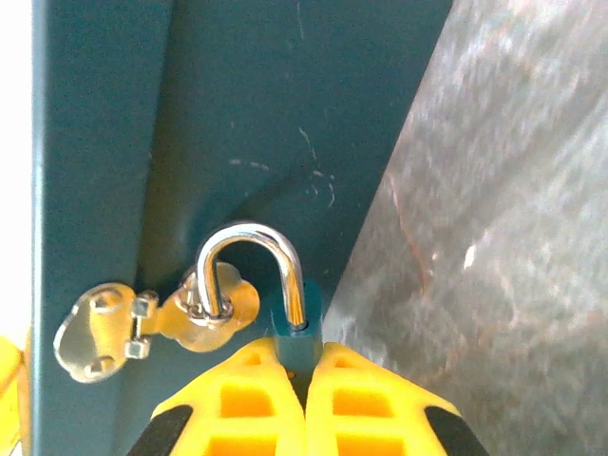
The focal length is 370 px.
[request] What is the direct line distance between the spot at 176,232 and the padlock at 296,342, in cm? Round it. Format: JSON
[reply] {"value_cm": 3}
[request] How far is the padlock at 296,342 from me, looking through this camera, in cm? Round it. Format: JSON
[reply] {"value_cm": 8}
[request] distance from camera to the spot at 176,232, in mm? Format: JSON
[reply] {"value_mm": 72}
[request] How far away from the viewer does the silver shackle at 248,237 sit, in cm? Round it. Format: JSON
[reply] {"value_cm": 7}
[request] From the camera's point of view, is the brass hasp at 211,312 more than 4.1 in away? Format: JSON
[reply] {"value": false}
